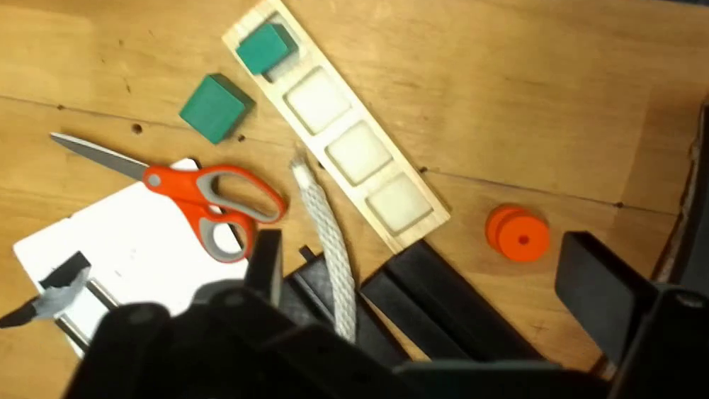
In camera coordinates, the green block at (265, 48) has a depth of 36.6 centimetres.
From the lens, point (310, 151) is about 41.0 centimetres away.
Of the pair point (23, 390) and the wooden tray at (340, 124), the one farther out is point (23, 390).
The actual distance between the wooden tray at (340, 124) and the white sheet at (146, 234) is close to 20.0 centimetres.
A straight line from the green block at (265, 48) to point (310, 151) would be 8.8 centimetres long.
